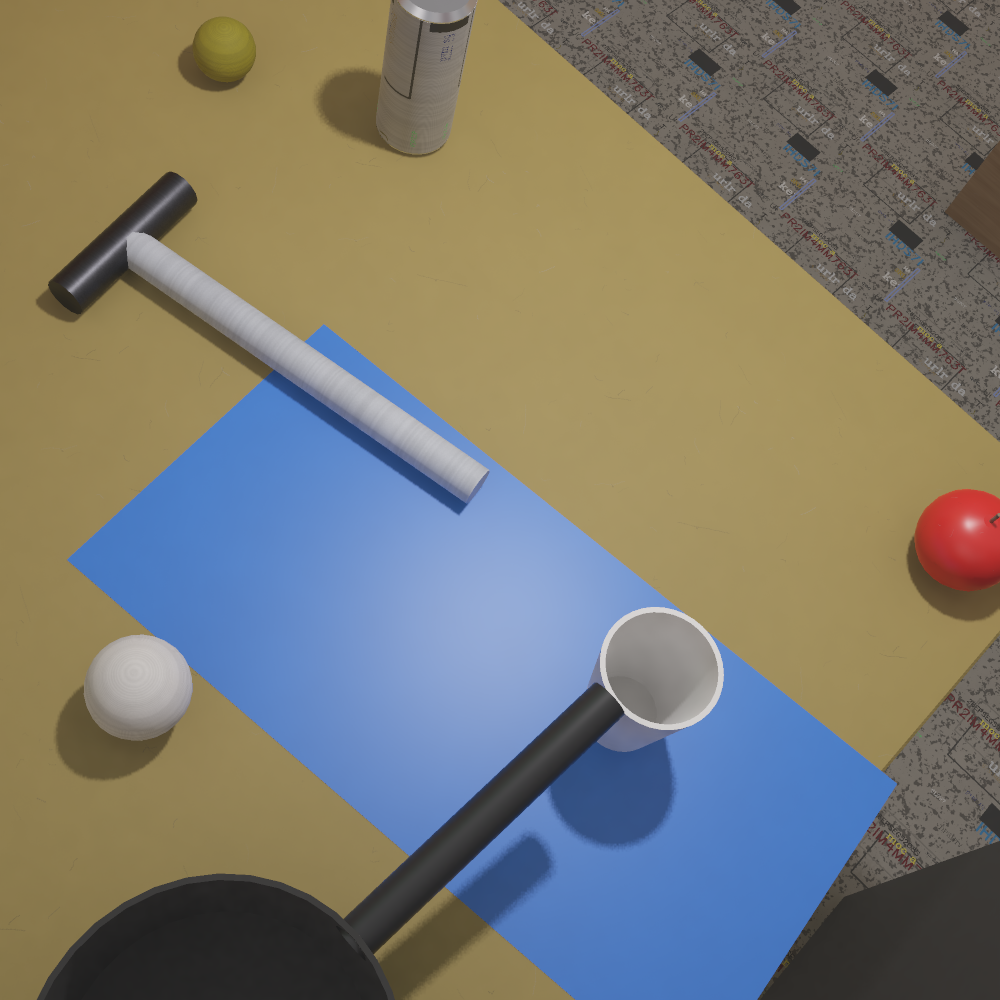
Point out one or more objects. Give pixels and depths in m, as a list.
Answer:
- cup (657, 675): 0.783 m

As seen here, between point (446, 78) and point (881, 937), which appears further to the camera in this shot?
point (881, 937)

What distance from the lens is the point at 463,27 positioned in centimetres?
83.4

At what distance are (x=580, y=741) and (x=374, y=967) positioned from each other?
0.144 m

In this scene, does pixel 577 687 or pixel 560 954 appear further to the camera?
pixel 577 687

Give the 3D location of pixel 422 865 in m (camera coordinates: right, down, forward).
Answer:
(-0.037, 0.174, 0.639)

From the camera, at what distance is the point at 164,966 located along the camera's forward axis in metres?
0.693

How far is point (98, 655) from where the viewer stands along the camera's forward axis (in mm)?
715

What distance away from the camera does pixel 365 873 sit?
73.3 cm

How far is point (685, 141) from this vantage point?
2041 millimetres

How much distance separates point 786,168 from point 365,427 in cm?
141.1

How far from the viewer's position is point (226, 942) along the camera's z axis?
27.67 inches

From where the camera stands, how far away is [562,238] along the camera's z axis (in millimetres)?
930

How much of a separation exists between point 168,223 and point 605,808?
0.457 meters

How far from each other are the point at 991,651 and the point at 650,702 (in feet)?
3.694

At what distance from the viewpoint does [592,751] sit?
782 millimetres

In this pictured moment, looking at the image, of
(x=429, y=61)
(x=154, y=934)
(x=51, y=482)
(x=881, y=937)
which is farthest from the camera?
(x=881, y=937)

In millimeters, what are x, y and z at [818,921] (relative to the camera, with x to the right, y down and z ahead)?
(376, 498, 1585)
